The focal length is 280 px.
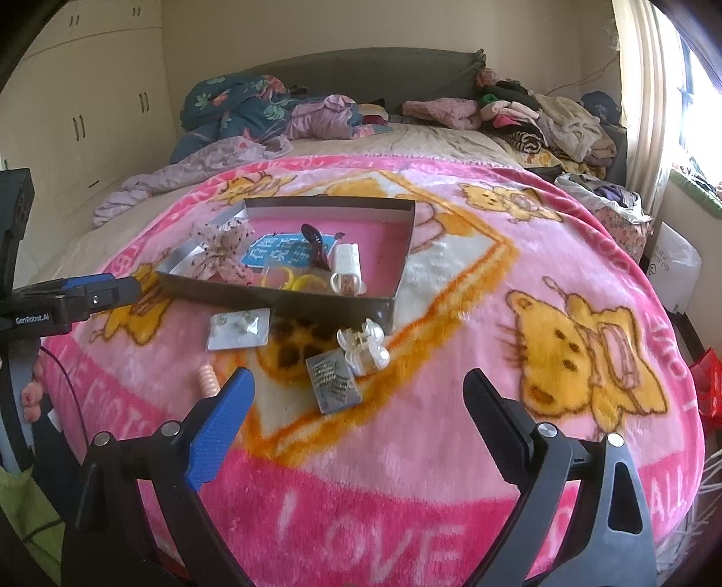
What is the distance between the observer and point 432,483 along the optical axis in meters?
0.147

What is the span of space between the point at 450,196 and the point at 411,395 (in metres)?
0.420

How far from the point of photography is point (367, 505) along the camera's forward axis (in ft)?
0.460

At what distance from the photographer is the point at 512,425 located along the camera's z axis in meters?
0.070

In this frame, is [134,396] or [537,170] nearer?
[134,396]

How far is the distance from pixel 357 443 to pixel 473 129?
1782 mm

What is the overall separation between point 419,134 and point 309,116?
0.554m

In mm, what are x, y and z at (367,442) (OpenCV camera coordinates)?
(6, 103, 177)

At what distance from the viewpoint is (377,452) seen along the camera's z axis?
170mm

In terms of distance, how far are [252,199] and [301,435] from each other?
408 mm

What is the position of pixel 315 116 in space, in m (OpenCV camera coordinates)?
(-0.214, -0.889, 1.151)

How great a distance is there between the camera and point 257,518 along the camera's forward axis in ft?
0.439

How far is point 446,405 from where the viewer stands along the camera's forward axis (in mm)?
190

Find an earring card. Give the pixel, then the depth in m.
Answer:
[238, 328], 0.244 m

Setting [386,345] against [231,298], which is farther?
[231,298]

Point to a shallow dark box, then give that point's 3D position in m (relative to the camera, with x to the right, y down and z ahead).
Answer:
(289, 300), at (-0.063, 0.004, 0.246)

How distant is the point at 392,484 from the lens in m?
0.150

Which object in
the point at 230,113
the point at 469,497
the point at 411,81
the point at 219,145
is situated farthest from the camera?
the point at 411,81

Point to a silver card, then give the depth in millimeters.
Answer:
(334, 384), 197 millimeters

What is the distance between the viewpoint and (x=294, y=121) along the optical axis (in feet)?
3.844
